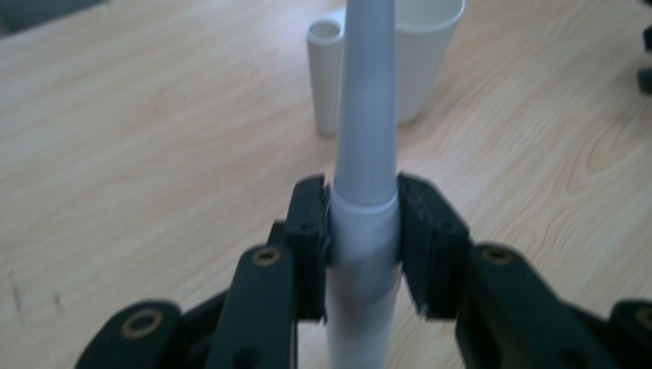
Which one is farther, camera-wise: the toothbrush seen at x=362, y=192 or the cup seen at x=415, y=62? The cup
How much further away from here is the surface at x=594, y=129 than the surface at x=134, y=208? 43 mm
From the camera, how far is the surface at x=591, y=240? 239 mm
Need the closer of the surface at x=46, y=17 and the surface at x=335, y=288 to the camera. The surface at x=335, y=288
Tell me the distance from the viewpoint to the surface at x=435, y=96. 308 mm
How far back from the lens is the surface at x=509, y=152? 277 mm
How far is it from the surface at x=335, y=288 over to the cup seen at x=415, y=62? 181 mm
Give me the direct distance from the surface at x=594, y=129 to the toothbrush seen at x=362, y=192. 307 mm
